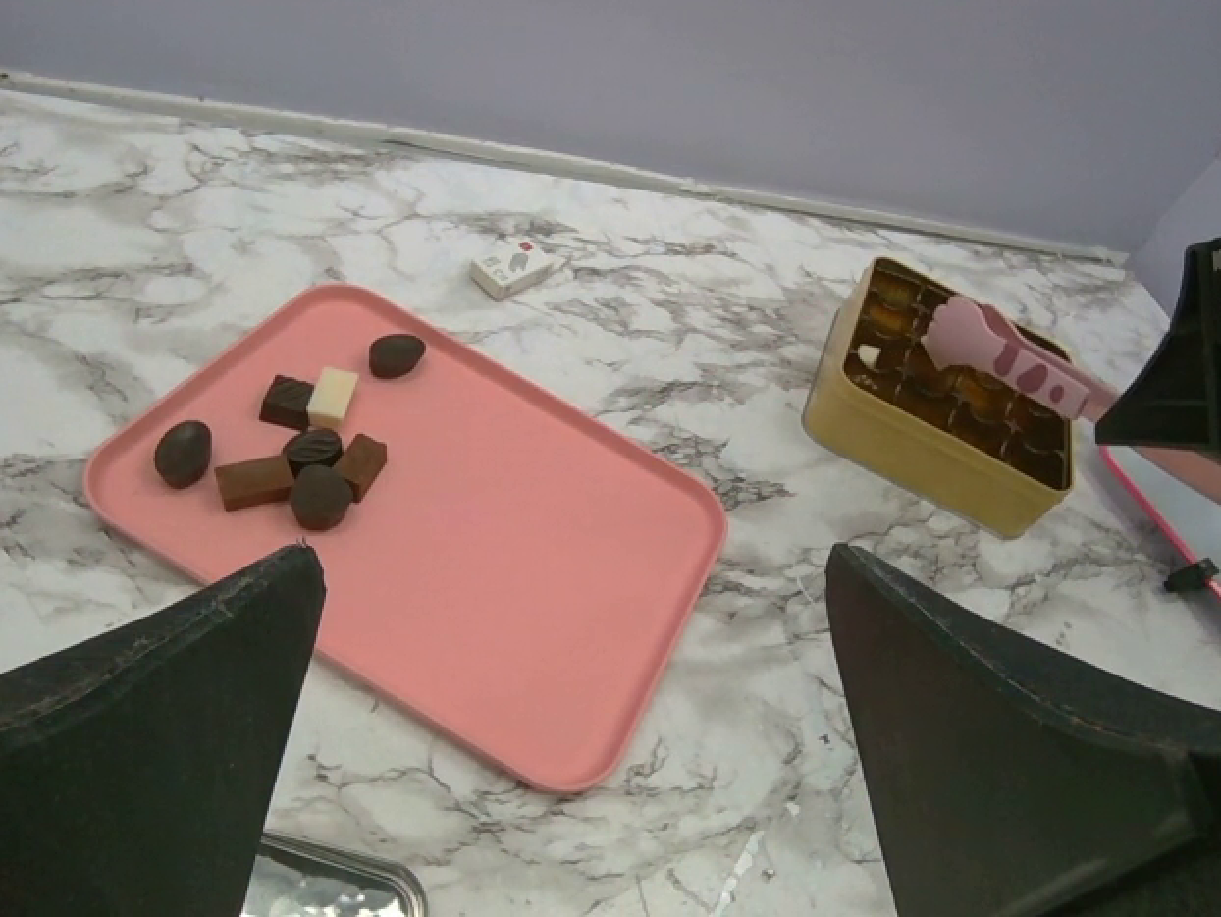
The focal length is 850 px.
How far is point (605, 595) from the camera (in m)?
0.478
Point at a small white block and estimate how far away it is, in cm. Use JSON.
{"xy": [515, 268], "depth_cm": 61.1}
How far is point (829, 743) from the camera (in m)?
0.466
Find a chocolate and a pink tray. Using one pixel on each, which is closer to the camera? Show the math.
Chocolate: pixel (185, 444), depth ≈ 43.1 cm
Pink tray: pixel (521, 554), depth ≈ 47.7 cm
Depths: 43.1 < 47.7
Closer to the camera: chocolate
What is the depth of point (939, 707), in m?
0.100
